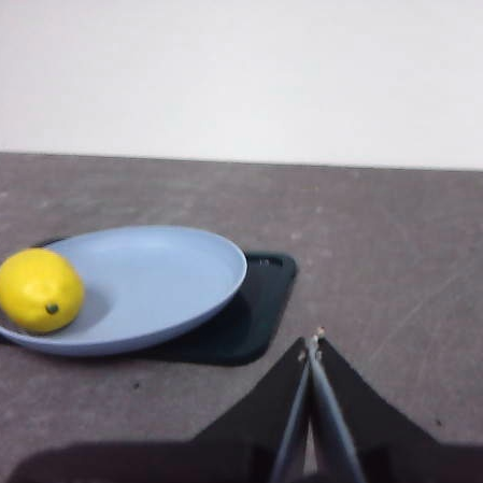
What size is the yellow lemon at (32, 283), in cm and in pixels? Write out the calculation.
True span ≈ 6.5 cm
Endpoints: (7, 258), (70, 321)
Apparent span = √((70 - 7)² + (321 - 258)²) = 89 px
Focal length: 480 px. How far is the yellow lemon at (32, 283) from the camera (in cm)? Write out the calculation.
Depth = focal length × true span / apparent span = 480 × 6.5 / 89 = 35.1 cm
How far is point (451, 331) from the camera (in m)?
0.383
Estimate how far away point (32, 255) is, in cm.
35.6
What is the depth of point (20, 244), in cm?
52.0
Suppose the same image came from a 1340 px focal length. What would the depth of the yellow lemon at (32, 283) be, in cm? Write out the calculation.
Depth = focal length × true span / apparent span = 1340 × 6.5 / 89 = 97.9 cm
